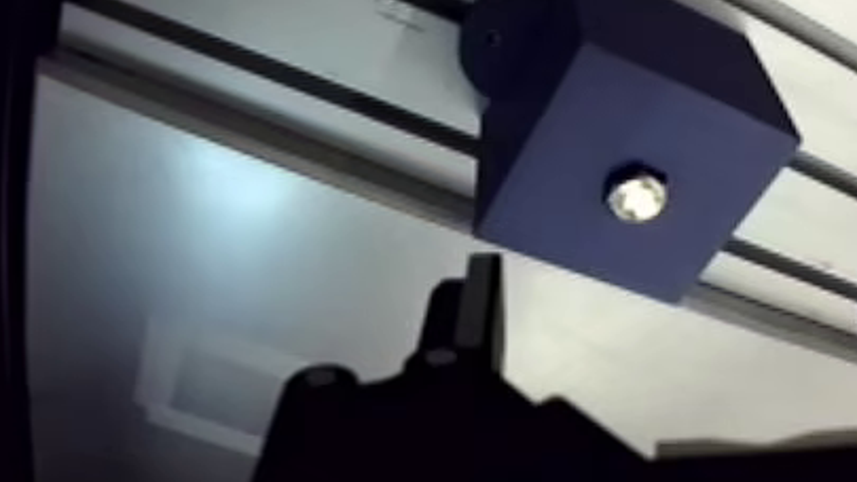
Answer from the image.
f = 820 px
estimated width of the blue block (millimetres) = 110
the blue block depth from viewpoint (millimetres) = 220
